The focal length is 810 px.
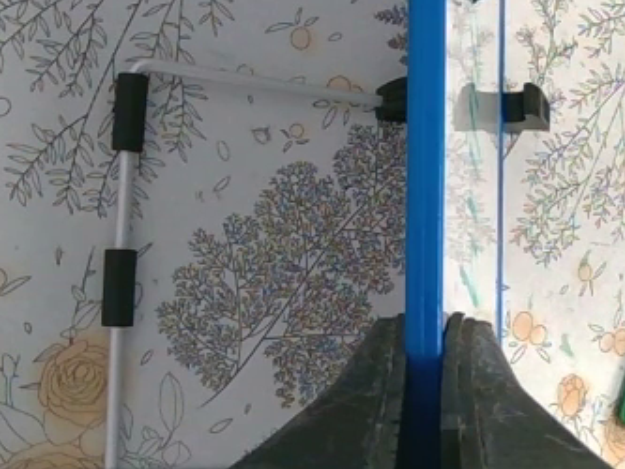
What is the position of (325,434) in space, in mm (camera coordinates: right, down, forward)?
(2, 22, 90)

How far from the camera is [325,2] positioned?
31.8 centimetres

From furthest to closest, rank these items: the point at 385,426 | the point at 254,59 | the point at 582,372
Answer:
1. the point at 582,372
2. the point at 254,59
3. the point at 385,426

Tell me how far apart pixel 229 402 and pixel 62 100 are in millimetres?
120

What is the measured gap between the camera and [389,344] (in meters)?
0.12

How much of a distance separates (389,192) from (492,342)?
20.7 cm

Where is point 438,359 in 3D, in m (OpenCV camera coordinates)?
(0.019, 0.018, 0.117)

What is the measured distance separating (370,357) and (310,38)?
219 millimetres

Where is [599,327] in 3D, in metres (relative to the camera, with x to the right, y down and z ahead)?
(0.137, 0.045, 0.369)

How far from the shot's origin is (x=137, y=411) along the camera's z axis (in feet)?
0.96

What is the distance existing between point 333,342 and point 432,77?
208 mm

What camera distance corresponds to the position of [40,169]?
282mm

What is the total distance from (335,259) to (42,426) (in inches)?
4.60

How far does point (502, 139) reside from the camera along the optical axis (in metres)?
0.35

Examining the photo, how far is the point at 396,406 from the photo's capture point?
0.10 meters

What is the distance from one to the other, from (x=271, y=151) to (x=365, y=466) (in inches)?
9.35

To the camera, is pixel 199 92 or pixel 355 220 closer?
pixel 199 92

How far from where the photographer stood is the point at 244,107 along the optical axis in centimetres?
30.7

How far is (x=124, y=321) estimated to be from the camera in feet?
0.94

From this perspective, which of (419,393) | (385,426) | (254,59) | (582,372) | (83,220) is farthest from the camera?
(582,372)

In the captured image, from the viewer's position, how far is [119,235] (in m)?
0.29

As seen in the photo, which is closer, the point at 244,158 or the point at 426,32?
the point at 426,32
